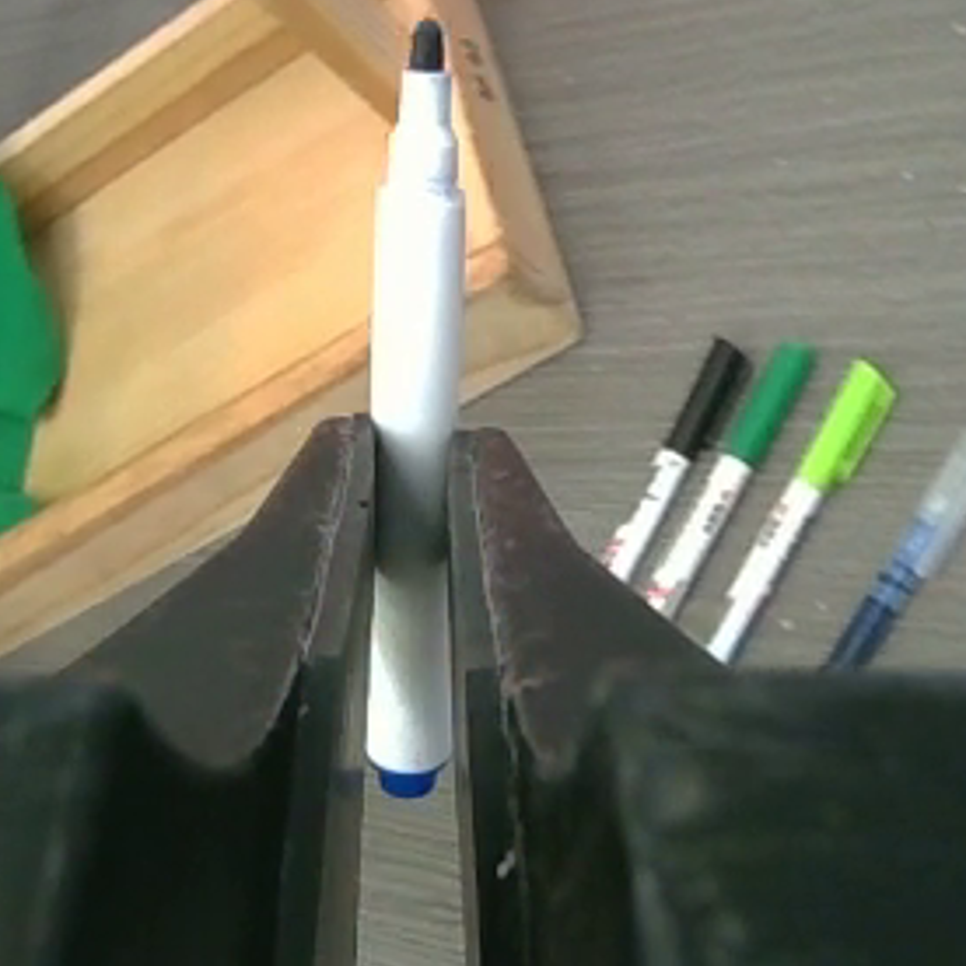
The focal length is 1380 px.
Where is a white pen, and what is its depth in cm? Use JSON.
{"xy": [418, 211], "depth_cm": 13.7}
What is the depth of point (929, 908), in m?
0.030
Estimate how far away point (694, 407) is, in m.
0.445
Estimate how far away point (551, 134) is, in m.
0.548
